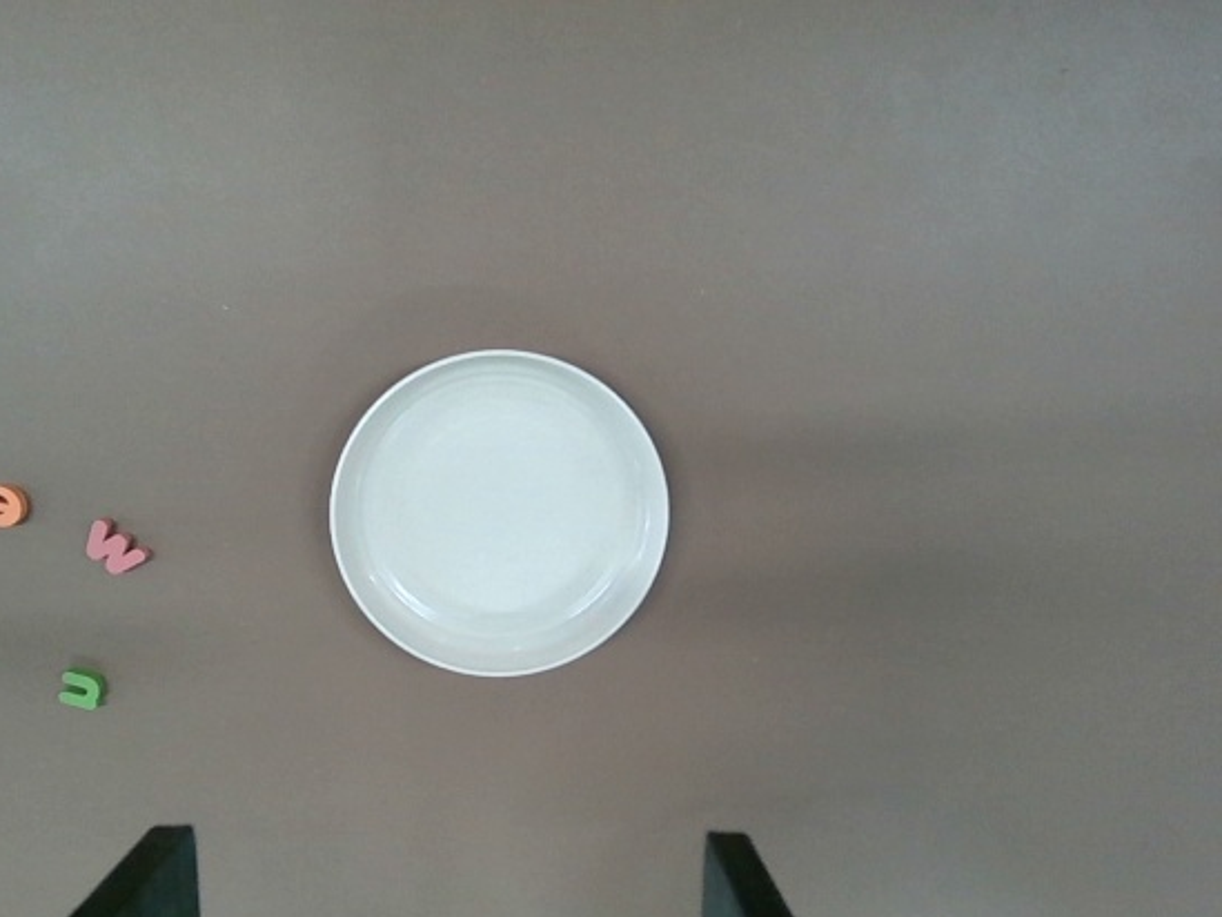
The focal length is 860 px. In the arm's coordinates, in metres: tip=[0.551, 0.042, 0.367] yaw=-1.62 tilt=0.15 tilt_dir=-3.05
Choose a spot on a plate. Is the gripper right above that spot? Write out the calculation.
Plate: pixel (497, 488)
Going straight down, the gripper lands at: (476, 475)
Error right in the image: about 0.011 m
Error up in the image: about -0.008 m
Image right, in the arm's axes = (cos(yaw), sin(yaw)) = (cos(-1.62), sin(-1.62)) = (-0.049, -0.999)
Image up, in the arm's axes = (-sin(yaw), cos(yaw)) = (0.999, -0.049)
Move = error right * image right + error up * image up = 0.011 * (-0.049, -0.999) + (-0.008) * (0.999, -0.049) = (-0.009, -0.011) m
Target = tip + move = (0.551, 0.042) + (-0.009, -0.011) = (0.542, 0.031) m
Length of the move = sqrt((-0.009)^2 + (-0.011)^2) = 0.014 m
Lined up (within 0.02 m)? 0.014 < 0.02, so yes
